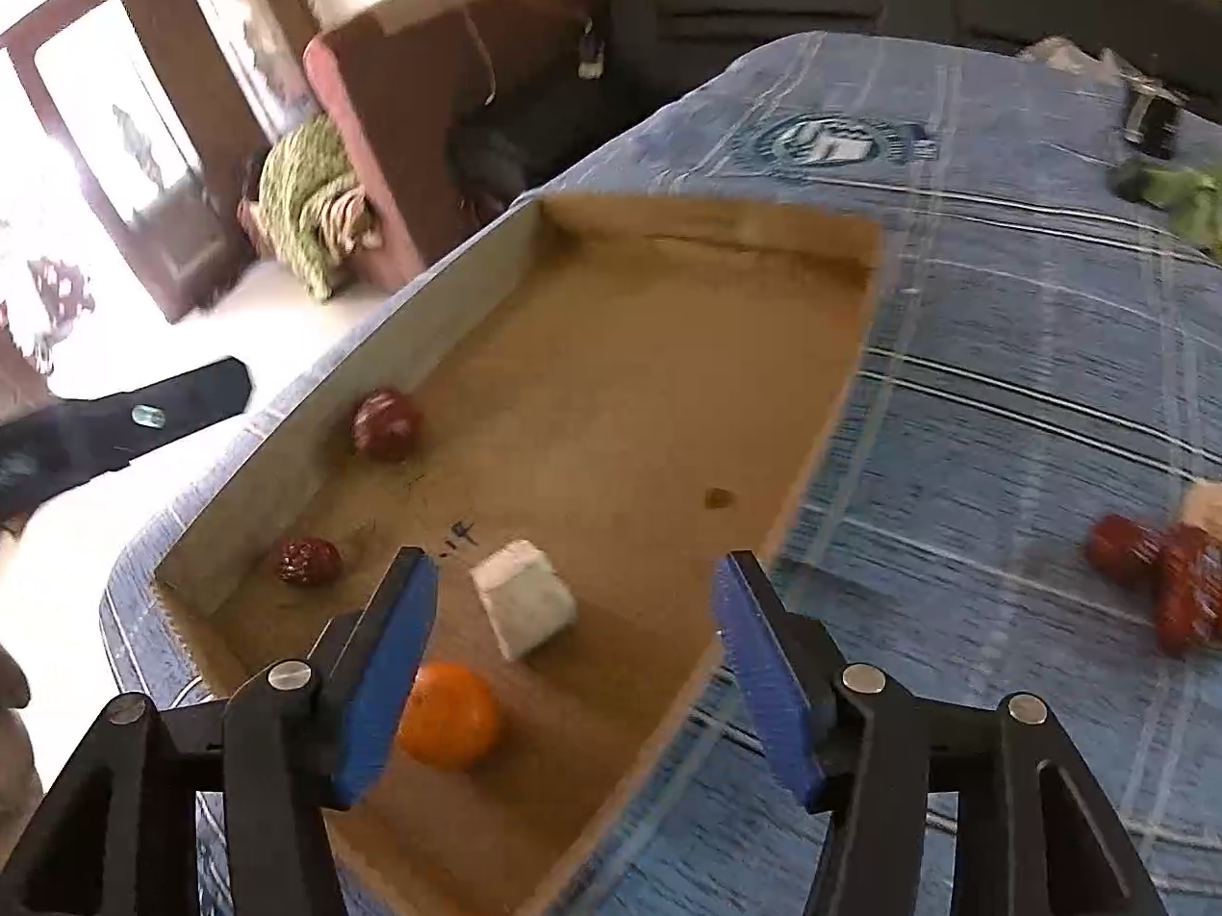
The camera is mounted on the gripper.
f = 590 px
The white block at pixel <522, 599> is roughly 0.9 inches across.
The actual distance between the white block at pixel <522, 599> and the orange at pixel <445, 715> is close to 1.6 inches.
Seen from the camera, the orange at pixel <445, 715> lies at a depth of 5.7 inches.
